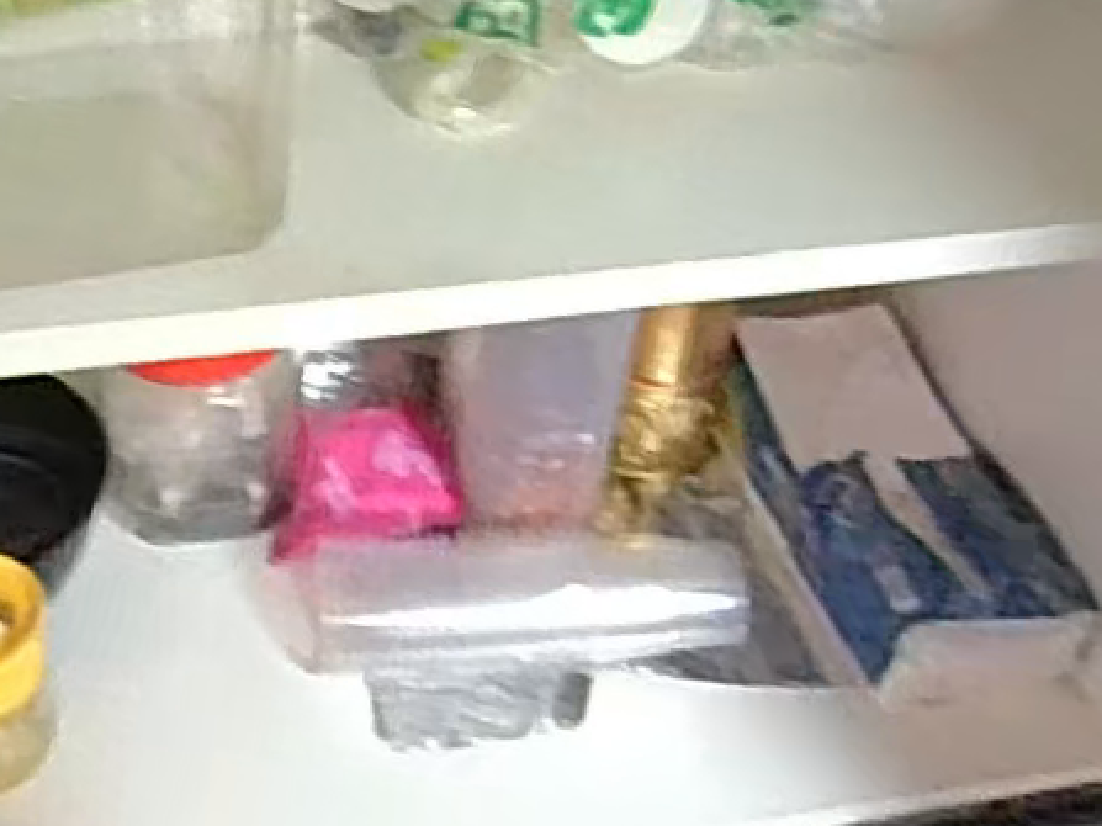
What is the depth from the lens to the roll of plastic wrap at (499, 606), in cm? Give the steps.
Edges: (258, 609), (750, 590)
Real size parallel to the image plane ≈ 24.5 cm
Size in the image = sqrt((750 - 258)^2 + (609 - 590)^2) = 492 px
Focal length ≈ 1460 px
Depth = focal length * real size / size in the image = 1460 * 24.5 / 492 = 72.7 cm
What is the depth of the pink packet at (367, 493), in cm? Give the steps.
Edges: (279, 515), (463, 515)
Real size parallel to the image plane ≈ 10.0 cm
Size in the image = 463 - 279 = 184 px
Depth = focal length * real size / size in the image = 1460 * 10.0 / 184 = 79.3 cm
